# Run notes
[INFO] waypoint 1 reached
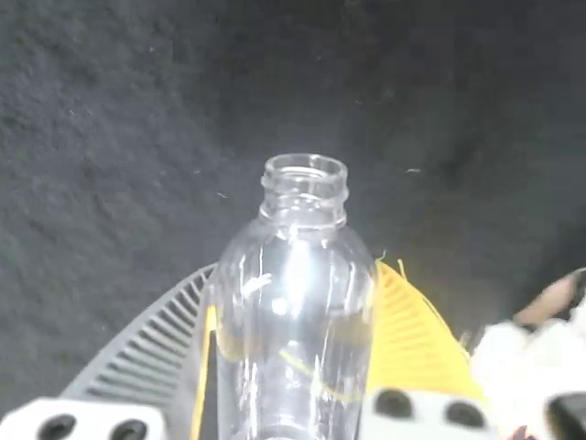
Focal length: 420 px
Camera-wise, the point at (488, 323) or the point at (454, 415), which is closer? the point at (454, 415)
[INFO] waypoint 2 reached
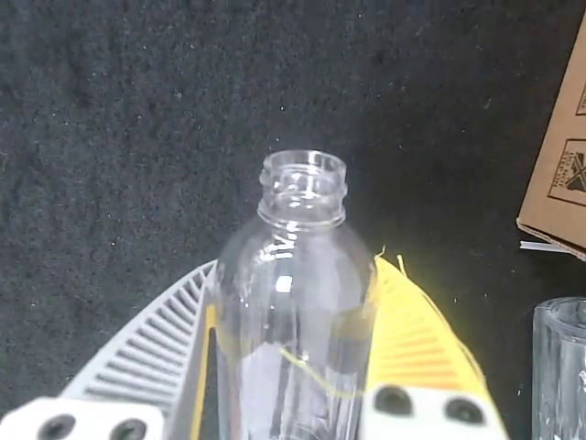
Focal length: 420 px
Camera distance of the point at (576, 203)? The camera is 14.5cm from the point at (576, 203).
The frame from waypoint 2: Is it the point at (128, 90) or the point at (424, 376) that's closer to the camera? I'd say the point at (424, 376).
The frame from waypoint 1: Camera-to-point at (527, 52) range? About 14.8cm.
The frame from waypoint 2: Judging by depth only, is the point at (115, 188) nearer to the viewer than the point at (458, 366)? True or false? false
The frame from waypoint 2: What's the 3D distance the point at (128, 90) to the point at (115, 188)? Somewhere around 4.0cm.
